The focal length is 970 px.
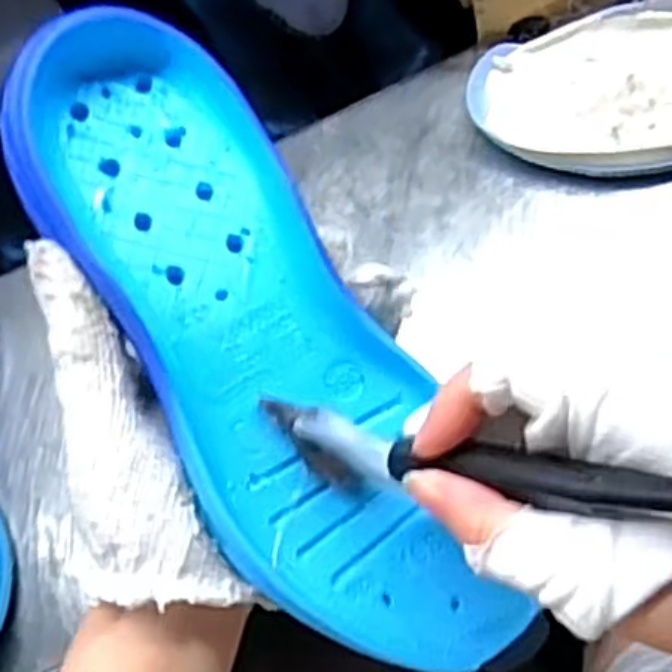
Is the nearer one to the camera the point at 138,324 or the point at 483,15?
the point at 138,324

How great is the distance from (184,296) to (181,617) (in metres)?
0.108

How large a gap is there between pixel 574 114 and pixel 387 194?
0.123m

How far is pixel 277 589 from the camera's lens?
0.328 metres

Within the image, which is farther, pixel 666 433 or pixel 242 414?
pixel 242 414

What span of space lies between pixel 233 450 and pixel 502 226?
30.6 cm

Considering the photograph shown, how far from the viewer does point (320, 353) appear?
0.351m

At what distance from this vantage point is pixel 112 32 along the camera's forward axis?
33.7 centimetres

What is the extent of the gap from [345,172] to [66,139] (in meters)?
0.295

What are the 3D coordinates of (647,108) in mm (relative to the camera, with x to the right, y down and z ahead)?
(186, -136, 572)

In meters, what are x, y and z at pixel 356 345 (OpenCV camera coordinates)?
(0.008, 0.004, 0.353)

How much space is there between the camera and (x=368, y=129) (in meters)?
0.628

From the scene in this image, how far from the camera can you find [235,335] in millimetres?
344

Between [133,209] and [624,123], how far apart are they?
34.2cm

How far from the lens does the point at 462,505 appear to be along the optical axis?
271 millimetres

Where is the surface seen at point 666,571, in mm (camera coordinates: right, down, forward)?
(86, 61, 241)

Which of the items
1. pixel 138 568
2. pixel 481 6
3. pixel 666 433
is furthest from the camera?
pixel 481 6

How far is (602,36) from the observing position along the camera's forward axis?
1.955ft

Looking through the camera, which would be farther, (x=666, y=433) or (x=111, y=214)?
(x=111, y=214)

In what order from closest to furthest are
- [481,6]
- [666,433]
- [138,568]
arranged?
[666,433], [138,568], [481,6]

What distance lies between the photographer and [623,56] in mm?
587

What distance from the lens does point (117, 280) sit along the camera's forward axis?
0.336 meters

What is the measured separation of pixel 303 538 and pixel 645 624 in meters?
0.128
